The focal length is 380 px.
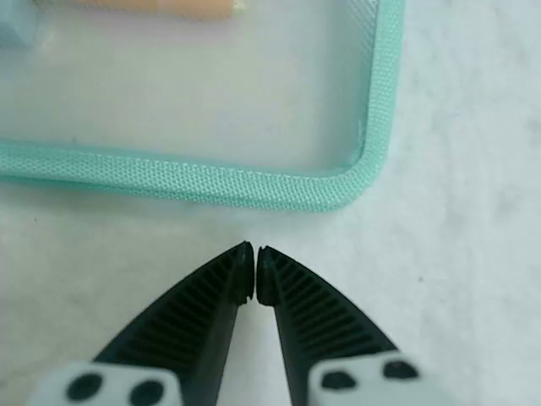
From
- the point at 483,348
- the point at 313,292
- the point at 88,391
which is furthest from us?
the point at 483,348

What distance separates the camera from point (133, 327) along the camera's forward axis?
0.093 meters

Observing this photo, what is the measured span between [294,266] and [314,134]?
0.066 metres

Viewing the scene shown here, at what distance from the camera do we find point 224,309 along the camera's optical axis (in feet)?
0.345

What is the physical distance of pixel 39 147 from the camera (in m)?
0.152

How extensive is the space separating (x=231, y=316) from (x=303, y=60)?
11.5 cm

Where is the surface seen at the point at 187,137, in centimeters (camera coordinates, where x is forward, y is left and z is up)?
(16.4, 3.9, 2.8)

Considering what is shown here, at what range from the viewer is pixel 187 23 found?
0.560 ft

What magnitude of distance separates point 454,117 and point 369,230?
0.065 metres

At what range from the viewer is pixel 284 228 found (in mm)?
160

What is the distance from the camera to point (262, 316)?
0.511 feet

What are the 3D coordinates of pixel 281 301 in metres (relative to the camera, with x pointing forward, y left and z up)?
(0.107, -0.001, -0.028)

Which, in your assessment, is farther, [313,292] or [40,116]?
[40,116]

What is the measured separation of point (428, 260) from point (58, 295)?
0.154m

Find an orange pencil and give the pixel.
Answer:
[168, 9]

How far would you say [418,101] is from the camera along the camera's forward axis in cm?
17.4

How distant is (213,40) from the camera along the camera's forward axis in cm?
17.0
